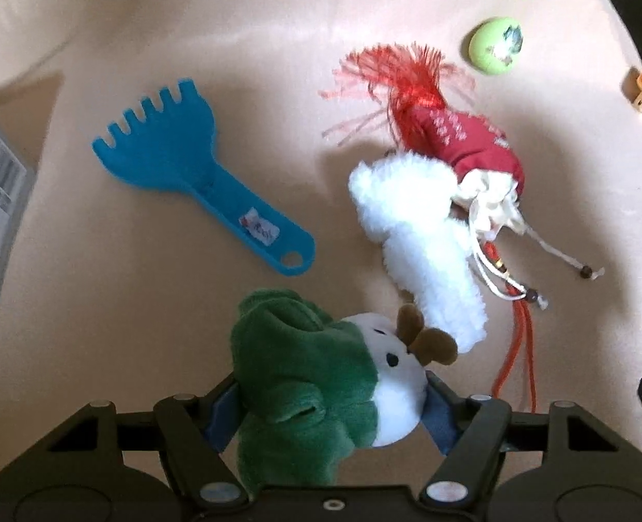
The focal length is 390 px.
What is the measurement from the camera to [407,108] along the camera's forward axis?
0.270 m

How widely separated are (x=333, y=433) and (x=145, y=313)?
5.64 inches

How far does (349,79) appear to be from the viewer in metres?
0.285

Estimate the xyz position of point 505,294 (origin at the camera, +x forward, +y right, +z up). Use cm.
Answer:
(21.9, 11.5, -1.9)

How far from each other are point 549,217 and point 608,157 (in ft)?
0.436

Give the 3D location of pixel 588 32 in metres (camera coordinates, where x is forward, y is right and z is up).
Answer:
(0.339, 0.337, 0.306)

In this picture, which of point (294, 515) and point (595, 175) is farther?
point (595, 175)

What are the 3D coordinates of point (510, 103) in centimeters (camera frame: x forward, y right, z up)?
(29.2, 16.6, 14.4)

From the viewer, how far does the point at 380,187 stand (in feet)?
0.648

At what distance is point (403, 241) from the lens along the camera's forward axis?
0.196m

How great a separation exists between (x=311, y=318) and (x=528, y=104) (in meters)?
0.304

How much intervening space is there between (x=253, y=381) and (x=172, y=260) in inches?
5.02

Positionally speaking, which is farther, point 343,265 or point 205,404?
point 343,265

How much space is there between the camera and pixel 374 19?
311 mm

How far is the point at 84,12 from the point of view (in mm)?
257

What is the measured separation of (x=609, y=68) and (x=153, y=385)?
1.949 ft

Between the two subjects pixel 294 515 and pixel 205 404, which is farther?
pixel 205 404

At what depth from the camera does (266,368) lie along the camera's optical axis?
0.376ft

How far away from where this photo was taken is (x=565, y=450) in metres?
0.061

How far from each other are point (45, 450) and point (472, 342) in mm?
196

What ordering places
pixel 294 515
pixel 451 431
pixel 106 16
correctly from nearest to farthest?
pixel 294 515 → pixel 451 431 → pixel 106 16

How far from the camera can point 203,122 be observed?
25.3 centimetres

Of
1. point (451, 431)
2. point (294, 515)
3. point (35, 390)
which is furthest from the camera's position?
point (35, 390)
